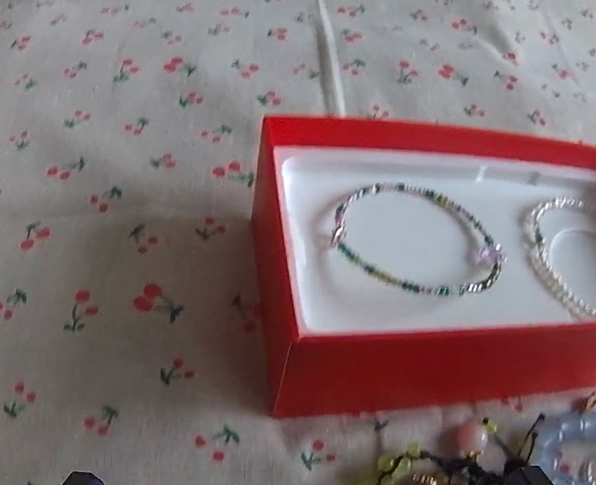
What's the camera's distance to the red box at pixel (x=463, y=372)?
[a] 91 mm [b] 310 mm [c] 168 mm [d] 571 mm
c
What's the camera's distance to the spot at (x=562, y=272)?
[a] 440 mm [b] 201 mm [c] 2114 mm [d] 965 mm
b
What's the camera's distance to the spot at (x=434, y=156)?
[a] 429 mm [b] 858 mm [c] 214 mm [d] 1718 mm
c
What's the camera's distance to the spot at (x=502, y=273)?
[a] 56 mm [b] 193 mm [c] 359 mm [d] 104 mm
b
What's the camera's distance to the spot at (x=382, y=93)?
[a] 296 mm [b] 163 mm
a
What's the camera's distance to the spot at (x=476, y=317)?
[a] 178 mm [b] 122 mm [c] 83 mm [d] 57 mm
a
